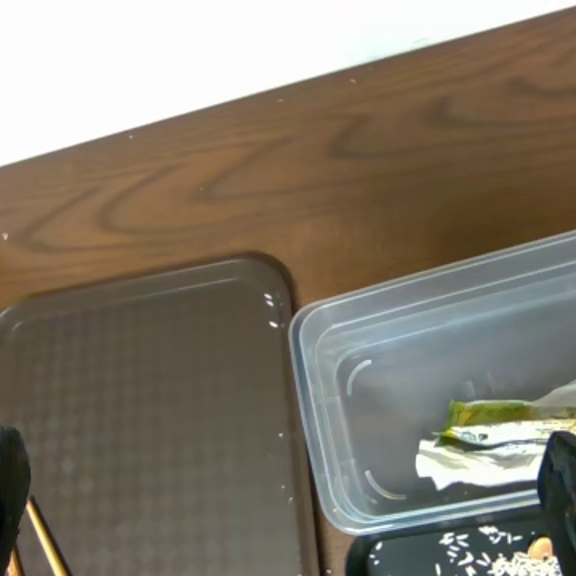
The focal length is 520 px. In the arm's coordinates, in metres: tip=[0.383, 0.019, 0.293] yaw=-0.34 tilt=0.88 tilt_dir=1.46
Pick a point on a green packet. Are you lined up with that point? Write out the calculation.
Green packet: at (503, 410)
Where the gripper would land if lowered straight down: (391, 506)
Offset right in the image ≈ 0.076 m
Offset up in the image ≈ 0.058 m
Image right, in the arm's axes = (cos(yaw), sin(yaw)) = (cos(-0.34), sin(-0.34)) = (0.943, -0.333)
Image up, in the arm's axes = (-sin(yaw), cos(yaw)) = (0.333, 0.943)
Move = offset right × image right + offset up × image up = 0.076 × (0.943, -0.333) + 0.058 × (0.333, 0.943) = (0.091, 0.029) m
Target = tip + move = (0.383, 0.019) + (0.091, 0.029) = (0.474, 0.048) m
Distance to move = √(0.091² + 0.029²) = 0.096 m
Lined up (within 0.02 m)? 0.096 ≥ 0.02, so no
